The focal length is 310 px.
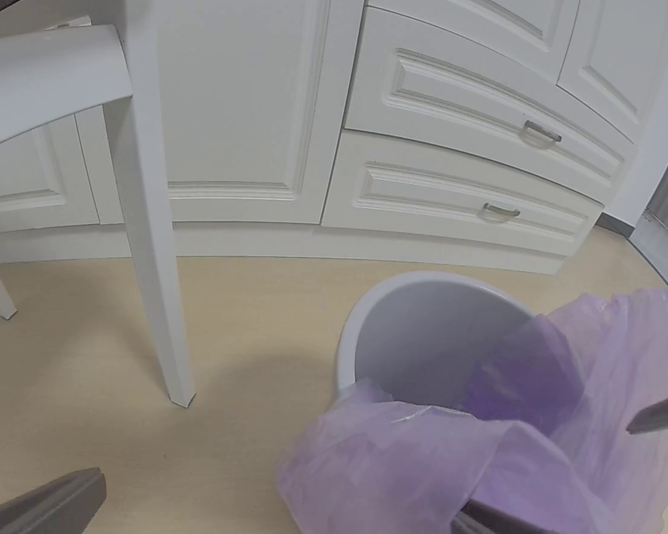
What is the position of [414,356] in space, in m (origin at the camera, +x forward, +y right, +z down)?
(0.301, 0.080, 0.084)

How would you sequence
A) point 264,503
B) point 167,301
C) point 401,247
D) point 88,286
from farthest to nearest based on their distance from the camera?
point 401,247 > point 88,286 > point 264,503 > point 167,301

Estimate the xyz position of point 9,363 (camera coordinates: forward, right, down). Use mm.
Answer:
(276, -465, 126)

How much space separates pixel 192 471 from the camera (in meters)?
0.272

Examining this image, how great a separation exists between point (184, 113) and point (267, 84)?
0.404 ft

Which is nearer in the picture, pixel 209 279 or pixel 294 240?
pixel 209 279

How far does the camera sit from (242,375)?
0.395 metres

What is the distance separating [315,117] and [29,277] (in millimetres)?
592

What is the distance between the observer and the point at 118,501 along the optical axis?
21.5cm

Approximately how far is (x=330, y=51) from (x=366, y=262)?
0.406 metres

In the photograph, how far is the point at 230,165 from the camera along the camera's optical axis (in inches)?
18.57

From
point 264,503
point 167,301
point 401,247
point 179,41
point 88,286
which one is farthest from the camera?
point 401,247

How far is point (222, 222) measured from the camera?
535 mm

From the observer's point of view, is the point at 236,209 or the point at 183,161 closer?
the point at 183,161

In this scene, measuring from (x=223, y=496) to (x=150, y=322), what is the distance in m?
0.210

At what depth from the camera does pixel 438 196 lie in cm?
62.2

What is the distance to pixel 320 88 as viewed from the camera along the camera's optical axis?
43.9 cm

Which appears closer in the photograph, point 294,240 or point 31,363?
point 31,363

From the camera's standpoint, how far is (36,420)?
23.8 centimetres

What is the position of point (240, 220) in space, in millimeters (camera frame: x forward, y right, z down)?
(537, -160, -86)

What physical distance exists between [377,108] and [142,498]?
61.2 centimetres

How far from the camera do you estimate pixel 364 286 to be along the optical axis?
2.044 ft

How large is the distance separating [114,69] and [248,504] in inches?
15.28
